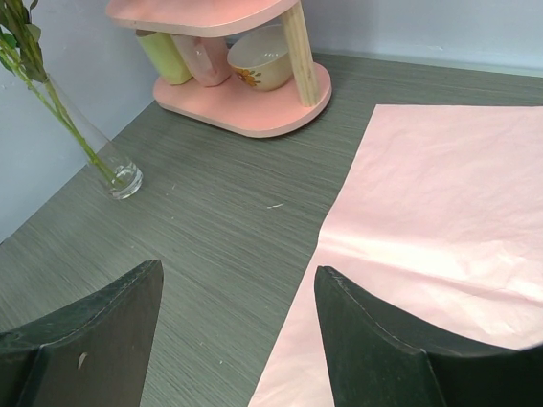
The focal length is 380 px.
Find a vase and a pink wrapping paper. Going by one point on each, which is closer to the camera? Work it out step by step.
Vase: at (113, 169), depth ≈ 60.8 cm
Pink wrapping paper: at (437, 222), depth ≈ 41.0 cm
Compare the depths: 41.0 < 60.8
Closer: pink wrapping paper
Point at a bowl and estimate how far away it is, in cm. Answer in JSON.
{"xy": [258, 57], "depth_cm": 57.2}
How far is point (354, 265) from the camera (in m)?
0.41
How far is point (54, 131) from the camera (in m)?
0.74
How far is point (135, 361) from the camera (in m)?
0.12
